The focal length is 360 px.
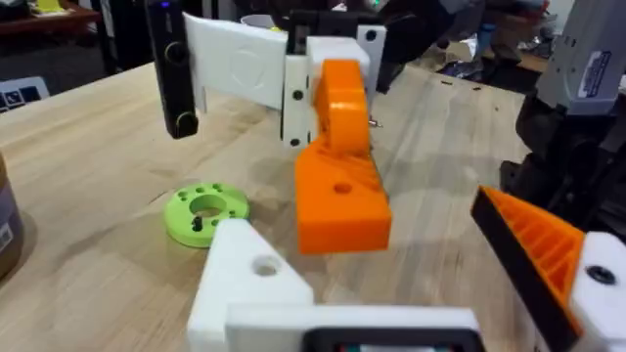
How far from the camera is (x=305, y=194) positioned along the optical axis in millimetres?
152

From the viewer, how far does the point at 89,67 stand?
2.894m

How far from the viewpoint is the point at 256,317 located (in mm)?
103

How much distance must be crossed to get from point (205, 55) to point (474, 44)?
1.507 m

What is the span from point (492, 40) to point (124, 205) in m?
1.777

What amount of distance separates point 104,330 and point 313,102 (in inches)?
9.64

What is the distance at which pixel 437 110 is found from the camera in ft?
2.366

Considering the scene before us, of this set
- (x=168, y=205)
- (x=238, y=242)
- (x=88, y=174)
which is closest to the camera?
(x=238, y=242)

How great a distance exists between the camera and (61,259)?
0.333 metres

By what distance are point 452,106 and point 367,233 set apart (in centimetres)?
69.2

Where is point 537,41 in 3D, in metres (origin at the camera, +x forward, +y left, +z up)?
(1.646, -1.051, 0.639)

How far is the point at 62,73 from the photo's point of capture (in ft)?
9.024

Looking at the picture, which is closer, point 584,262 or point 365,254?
point 584,262

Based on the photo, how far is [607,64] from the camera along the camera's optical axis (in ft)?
1.140

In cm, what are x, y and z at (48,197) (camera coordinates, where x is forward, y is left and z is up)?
(39.7, 29.2, -1.9)

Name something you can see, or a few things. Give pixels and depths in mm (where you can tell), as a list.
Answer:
- wedge (342, 197): 149 mm
- holder (249, 279): 124 mm
- bright green disc (206, 210)

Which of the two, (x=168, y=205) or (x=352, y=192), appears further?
(x=168, y=205)

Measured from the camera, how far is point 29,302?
29.5cm
